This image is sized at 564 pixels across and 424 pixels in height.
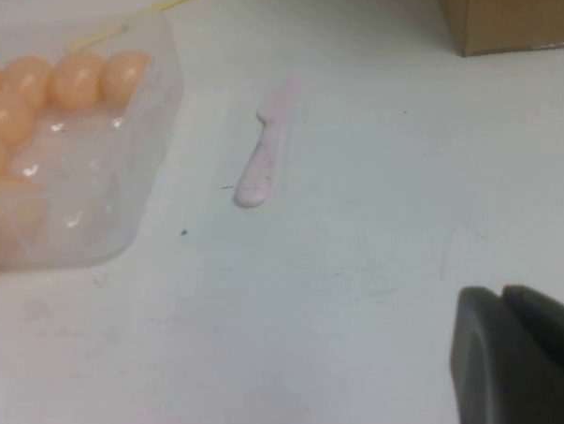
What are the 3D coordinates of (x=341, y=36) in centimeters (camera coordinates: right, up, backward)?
(5.5, 16.0, -52.1)

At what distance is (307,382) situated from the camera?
25.7 centimetres

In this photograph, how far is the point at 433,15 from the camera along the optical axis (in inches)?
20.71

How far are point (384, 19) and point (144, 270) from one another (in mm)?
347

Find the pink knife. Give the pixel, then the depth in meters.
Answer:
(267,149), 0.401 meters

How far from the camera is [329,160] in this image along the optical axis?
38.1cm

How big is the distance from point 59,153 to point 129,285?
0.156 metres

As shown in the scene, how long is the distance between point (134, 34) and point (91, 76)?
0.175ft

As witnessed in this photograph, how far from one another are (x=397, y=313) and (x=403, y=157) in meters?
0.129

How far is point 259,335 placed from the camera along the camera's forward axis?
28.1cm

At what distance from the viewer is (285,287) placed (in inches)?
11.87

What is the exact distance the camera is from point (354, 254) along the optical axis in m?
0.313

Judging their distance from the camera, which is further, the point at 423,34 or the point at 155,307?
the point at 423,34

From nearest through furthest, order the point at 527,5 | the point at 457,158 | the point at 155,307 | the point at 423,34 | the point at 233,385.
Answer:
the point at 233,385 → the point at 155,307 → the point at 457,158 → the point at 527,5 → the point at 423,34

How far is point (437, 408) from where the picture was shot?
9.37 inches

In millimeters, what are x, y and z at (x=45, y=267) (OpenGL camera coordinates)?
(-144, -34, -345)

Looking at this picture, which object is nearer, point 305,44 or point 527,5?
point 527,5

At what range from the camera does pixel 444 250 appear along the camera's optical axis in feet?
1.000
